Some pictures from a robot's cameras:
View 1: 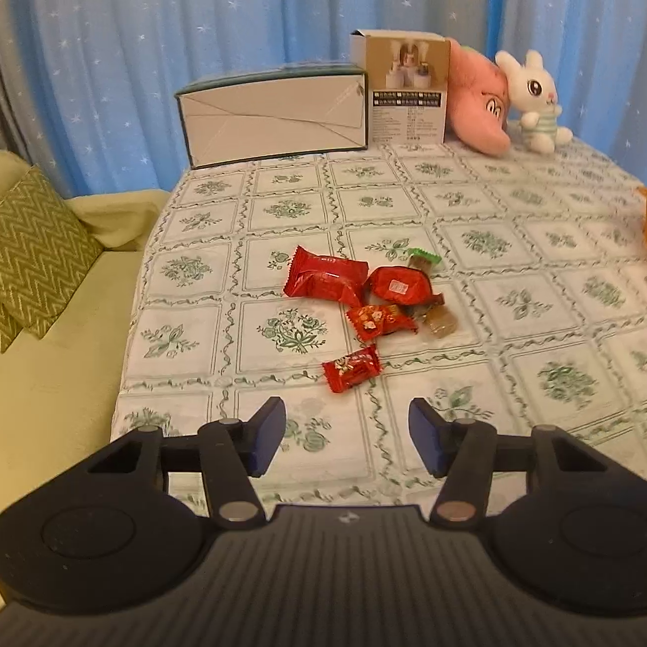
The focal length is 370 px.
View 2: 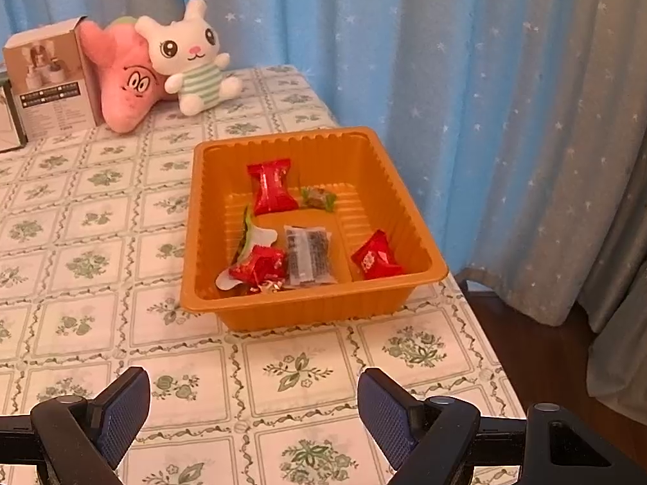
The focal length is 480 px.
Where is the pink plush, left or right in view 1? Right
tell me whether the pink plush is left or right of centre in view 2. Left
